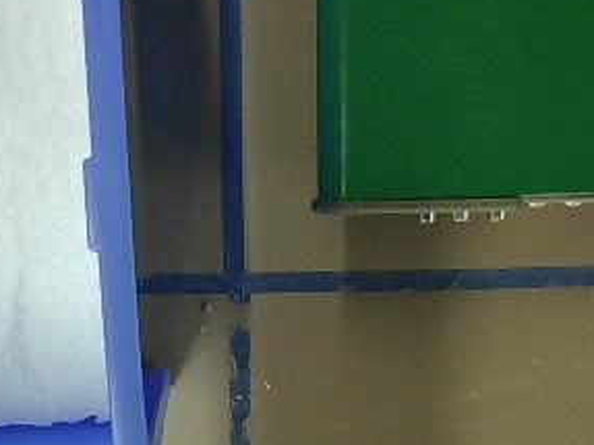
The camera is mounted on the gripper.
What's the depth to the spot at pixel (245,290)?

45.9 centimeters

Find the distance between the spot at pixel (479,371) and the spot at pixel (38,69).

24.9 centimeters

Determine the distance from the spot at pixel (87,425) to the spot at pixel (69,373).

2.6 centimeters

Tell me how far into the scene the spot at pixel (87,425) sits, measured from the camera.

42.6 centimeters

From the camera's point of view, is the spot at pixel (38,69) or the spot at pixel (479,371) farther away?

the spot at pixel (479,371)

